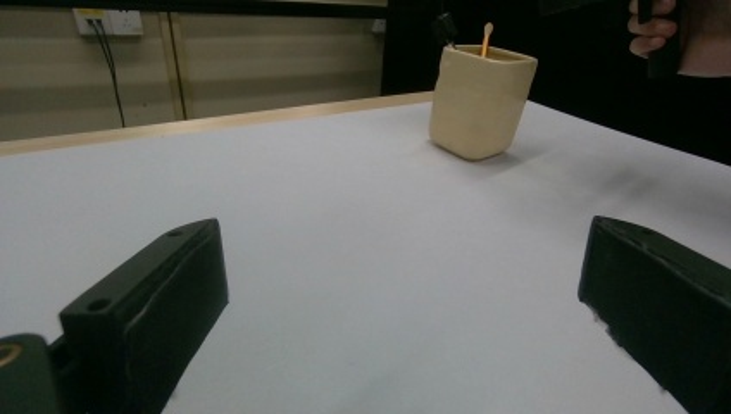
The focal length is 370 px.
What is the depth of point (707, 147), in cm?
75.3
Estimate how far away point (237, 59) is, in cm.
145.1
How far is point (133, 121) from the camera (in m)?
1.32
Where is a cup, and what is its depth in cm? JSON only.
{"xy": [478, 102], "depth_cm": 38.4}
